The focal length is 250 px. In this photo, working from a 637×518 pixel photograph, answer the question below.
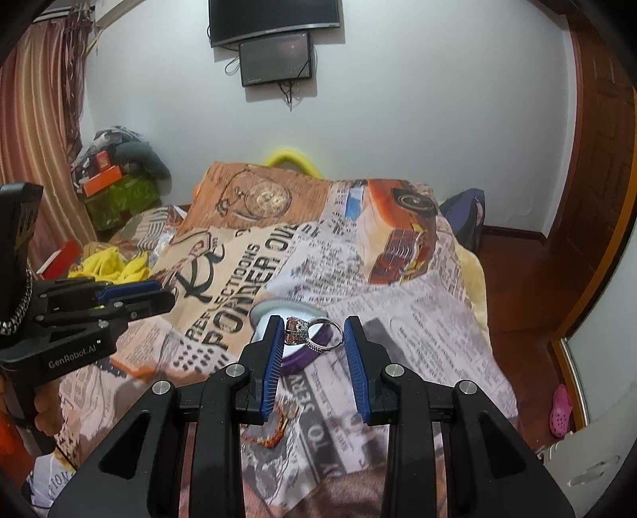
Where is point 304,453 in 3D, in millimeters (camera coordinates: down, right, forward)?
(172, -6, 174)

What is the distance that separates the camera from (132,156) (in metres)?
1.16

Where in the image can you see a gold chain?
(279, 428)

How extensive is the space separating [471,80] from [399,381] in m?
1.61

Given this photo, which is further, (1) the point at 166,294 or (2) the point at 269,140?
(2) the point at 269,140

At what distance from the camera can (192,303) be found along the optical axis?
334mm

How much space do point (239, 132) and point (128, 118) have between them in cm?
96.0

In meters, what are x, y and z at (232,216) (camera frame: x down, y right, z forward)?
(-0.116, -0.195, 0.586)

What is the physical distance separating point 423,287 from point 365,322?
0.416 feet

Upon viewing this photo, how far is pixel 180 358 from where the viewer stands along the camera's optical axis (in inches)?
10.09

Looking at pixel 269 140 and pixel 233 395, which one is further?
pixel 269 140

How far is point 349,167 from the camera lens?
4.448ft

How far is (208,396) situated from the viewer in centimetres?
6.4

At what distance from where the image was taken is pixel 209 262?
1.312ft

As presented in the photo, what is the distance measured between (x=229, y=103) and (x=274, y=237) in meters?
1.23

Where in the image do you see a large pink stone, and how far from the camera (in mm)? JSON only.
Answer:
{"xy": [291, 337], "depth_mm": 125}

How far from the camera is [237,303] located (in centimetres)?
33.1

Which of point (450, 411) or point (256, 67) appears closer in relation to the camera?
point (450, 411)

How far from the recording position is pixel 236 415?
6.3 centimetres
